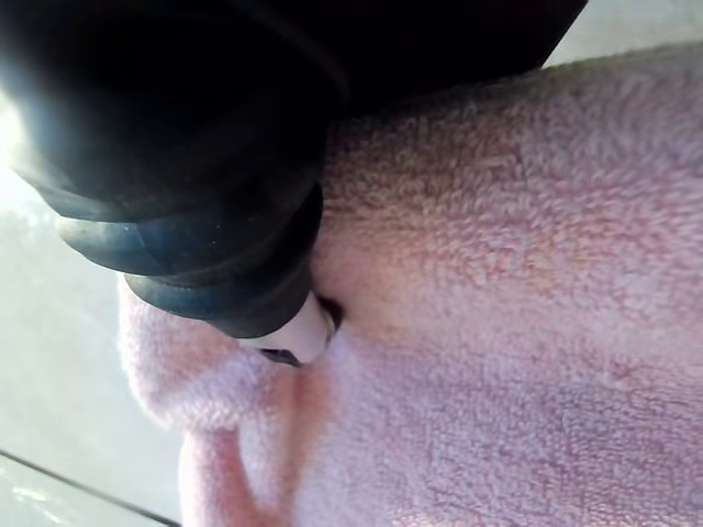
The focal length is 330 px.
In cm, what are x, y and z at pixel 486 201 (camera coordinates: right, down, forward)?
(3.2, -1.7, 7.4)

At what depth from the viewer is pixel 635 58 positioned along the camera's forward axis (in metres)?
0.058

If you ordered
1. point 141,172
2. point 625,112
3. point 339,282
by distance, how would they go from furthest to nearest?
point 339,282, point 625,112, point 141,172

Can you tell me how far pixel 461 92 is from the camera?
6.8 cm

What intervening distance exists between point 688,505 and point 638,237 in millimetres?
79

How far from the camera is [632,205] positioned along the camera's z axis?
0.231 ft

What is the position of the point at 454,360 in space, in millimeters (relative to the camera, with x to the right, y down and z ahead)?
(33, 25, 97)

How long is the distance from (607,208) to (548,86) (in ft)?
0.101

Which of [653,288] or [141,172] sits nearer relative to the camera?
[141,172]

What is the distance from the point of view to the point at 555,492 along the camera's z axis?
0.096 meters

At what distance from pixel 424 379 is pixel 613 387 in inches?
2.07

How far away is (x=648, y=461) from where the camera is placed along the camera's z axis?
0.301 ft

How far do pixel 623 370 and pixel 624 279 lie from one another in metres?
0.029

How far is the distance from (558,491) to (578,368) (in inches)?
1.43

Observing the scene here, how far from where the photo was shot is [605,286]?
0.286 ft

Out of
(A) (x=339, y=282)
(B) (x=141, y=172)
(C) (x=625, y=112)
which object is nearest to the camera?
(B) (x=141, y=172)

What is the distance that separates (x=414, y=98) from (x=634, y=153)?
0.143 ft

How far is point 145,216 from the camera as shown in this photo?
0.047 metres

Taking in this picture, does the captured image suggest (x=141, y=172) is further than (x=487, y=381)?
No

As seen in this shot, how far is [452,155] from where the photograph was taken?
70mm

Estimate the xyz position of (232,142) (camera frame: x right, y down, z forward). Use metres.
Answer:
(-0.014, -0.017, 0.042)

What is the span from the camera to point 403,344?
0.328 feet
